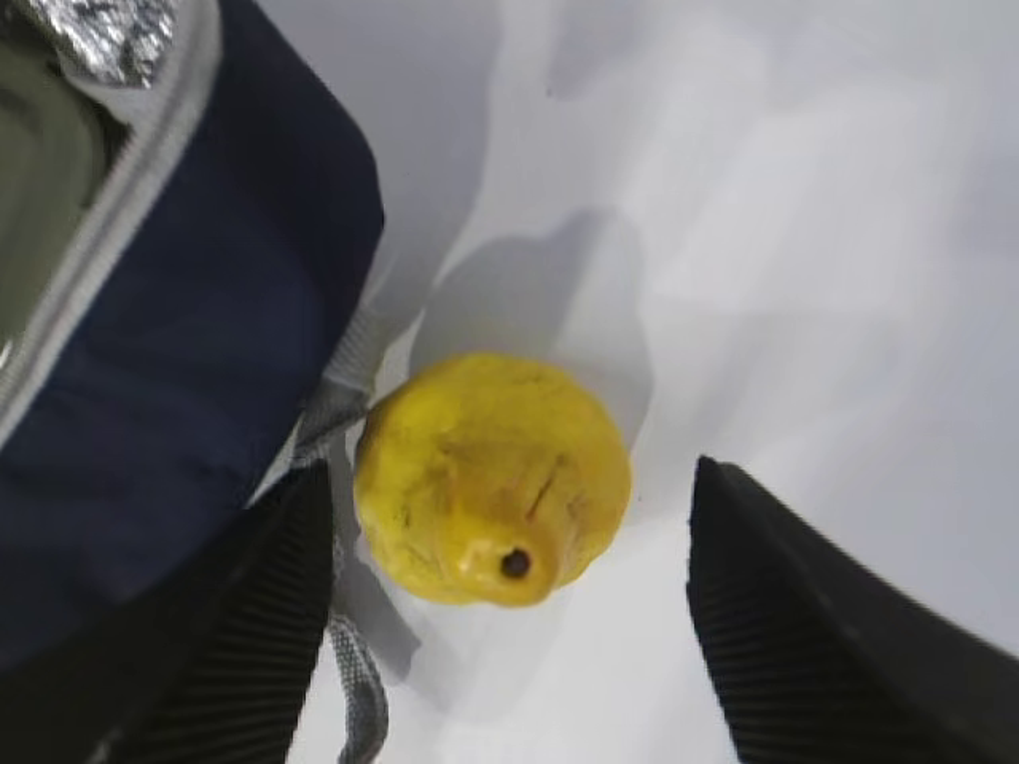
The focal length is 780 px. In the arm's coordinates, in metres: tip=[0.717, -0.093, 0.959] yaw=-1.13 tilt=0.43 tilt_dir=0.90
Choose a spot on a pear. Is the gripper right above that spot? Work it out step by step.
Pear: pixel (491, 476)
Going straight down, the gripper lands at: (569, 428)
Gap right in the image ≈ -0.017 m
Gap up in the image ≈ -0.008 m
Image right, in the arm's axes = (cos(yaw), sin(yaw)) = (cos(-1.13), sin(-1.13)) = (0.427, -0.904)
Image up, in the arm's axes = (-sin(yaw), cos(yaw)) = (0.904, 0.427)
Move = gap right × image right + gap up × image up = -0.017 × (0.427, -0.904) + (-0.008) × (0.904, 0.427) = (-0.014, 0.012) m
Target = tip + move = (0.717, -0.093) + (-0.014, 0.012) = (0.703, -0.081) m
Distance to move = √((-0.014)² + 0.012²) = 0.018 m
Lined up (within 0.02 m)? 0.018 < 0.02, so yes
